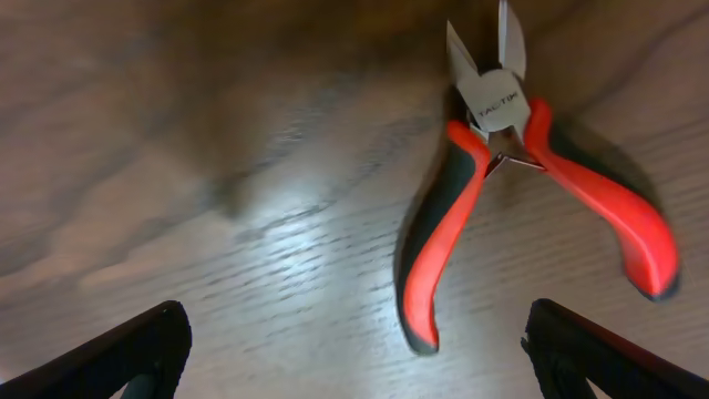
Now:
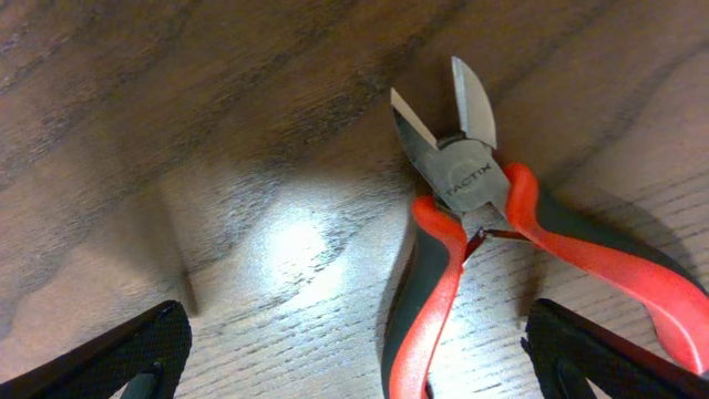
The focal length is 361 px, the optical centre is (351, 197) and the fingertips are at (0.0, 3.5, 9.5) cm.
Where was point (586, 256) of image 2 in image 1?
[584, 180]
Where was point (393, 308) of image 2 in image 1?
[413, 226]
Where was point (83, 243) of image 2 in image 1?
[155, 140]
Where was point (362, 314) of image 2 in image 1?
[385, 229]
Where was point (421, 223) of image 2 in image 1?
[455, 137]
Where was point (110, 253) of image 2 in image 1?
[176, 152]
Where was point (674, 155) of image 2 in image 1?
[656, 111]
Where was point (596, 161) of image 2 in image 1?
[596, 109]
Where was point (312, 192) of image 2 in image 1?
[364, 109]
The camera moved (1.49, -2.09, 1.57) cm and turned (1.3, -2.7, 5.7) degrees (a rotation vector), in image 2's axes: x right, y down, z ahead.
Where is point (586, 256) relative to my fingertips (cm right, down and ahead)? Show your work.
Match in image 1: (584, 180)
Lens distortion: small
Without the rotation = (584, 180) rotated by (-1.3, 2.7, -5.7) degrees = (606, 163)
Shift in y = 163 − 256 = -93 px
Pixels from centre = 163 − 197 = -34 px
Depth = (focal length × move down − pixels from centre × move ahead) / shift = (361 × (-2.09) − (-34) × 1.57) / (-93) = (-754.49 − (-53.38)) / (-93) = -701.11 / (-93) = 7.5 cm
Right of the camera = (x − centre x) × depth / focal length = (586 − 351) × 7.5 / 361 = 4.9 cm
Down from the camera = (y − centre y) × depth / focal length = (256 − 197) × 7.5 / 361 = 1.2 cm
Offset = (right, down, depth) − fingertips = (4.9, 1.2, 7.5) − (0.0, 3.5, 9.5) = (4.9, -2.3, -2.0) cm
Between the fingers? no
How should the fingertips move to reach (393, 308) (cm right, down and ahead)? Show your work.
Match in image 1: (413, 226)
Lens distortion: small
Without the rotation = (413, 226) rotated by (-1.3, 2.7, -5.7) degrees = (434, 227)
Shift in y = 227 − 308 = -81 px
Pixels from centre = 227 − 197 = 30 px
Depth = (focal length × move down − pixels from centre × move ahead) / shift = (361 × (-2.09) − 30 × 1.57) / (-81) = (-754.49 − 47.1) / (-81) = -801.59 / (-81) = 9.9 cm
Right of the camera = (x − centre x) × depth / focal length = (393 − 351) × 9.9 / 361 = 1.2 cm
Down from the camera = (y − centre y) × depth / focal length = (308 − 197) × 9.9 / 361 = 3.0 cm
Offset = (right, down, depth) − fingertips = (1.2, 3.0, 9.9) − (0.0, 3.5, 9.5) = (1.2, -0.5, 0.4) cm
Between the fingers? maybe
